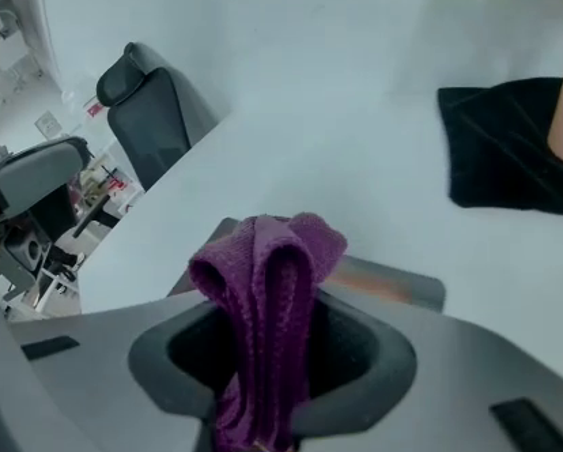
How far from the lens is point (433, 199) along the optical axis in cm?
17.0

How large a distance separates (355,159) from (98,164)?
288.1cm

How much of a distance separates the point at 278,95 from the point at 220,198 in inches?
12.10

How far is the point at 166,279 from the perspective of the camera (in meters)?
0.246

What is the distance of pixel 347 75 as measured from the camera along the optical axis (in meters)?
0.304

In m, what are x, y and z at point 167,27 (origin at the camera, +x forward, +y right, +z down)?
(0.364, -0.329, -0.537)

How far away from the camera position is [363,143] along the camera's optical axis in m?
0.249

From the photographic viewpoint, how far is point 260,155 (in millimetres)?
330

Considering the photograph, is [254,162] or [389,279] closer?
[389,279]

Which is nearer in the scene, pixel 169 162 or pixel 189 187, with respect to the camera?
pixel 189 187

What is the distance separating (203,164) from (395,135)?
36.0 cm

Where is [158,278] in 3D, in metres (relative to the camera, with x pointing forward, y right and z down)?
(0.254, -0.161, 0.075)

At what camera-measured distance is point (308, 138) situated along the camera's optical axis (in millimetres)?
304

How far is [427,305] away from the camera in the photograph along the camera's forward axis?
0.424 ft

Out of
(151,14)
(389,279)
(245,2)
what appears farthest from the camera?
(151,14)

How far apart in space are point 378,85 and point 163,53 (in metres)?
0.663

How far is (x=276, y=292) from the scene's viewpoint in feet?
0.291

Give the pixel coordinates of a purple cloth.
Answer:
(263, 267)
